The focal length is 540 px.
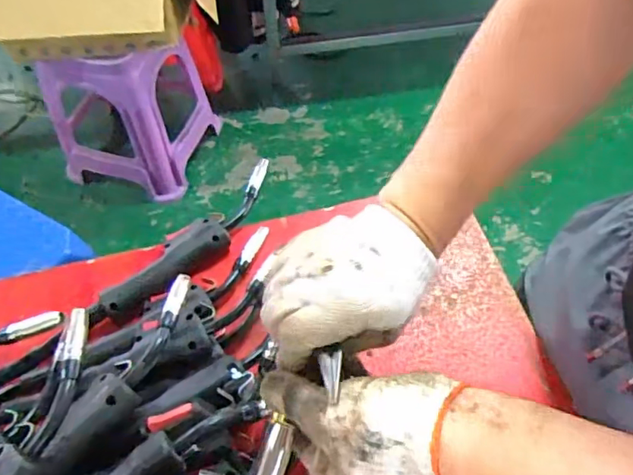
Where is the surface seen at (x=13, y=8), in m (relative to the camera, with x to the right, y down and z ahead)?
(-0.615, -0.464, 1.104)

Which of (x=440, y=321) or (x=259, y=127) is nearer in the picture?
(x=440, y=321)

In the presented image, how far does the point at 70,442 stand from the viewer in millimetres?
434

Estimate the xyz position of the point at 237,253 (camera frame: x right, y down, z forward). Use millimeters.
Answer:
(-92, 18, 636)

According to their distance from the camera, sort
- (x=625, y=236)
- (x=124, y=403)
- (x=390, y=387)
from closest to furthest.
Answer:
(x=390, y=387) < (x=124, y=403) < (x=625, y=236)

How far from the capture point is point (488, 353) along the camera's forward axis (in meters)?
0.57

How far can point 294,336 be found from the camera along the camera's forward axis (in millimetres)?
358

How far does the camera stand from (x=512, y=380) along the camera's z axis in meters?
0.55

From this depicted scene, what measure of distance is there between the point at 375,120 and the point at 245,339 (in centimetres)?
133.6

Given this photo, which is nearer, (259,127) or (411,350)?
(411,350)

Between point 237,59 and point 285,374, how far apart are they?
164.4 cm

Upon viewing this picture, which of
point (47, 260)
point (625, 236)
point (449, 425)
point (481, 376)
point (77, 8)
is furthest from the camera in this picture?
point (77, 8)

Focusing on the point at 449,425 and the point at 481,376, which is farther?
the point at 481,376

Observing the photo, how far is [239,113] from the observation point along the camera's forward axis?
1.80 m

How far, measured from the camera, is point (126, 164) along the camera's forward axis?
1545 millimetres

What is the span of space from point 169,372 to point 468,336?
0.31 m

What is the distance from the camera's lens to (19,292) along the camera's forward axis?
593 mm

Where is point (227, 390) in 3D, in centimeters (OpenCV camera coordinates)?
(-8.0, 13.8, 49.0)

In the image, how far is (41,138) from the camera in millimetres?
1795

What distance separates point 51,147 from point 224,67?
630mm

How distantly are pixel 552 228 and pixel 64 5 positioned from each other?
1339 mm

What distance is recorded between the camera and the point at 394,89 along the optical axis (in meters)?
1.93

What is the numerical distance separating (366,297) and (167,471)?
21.8 cm
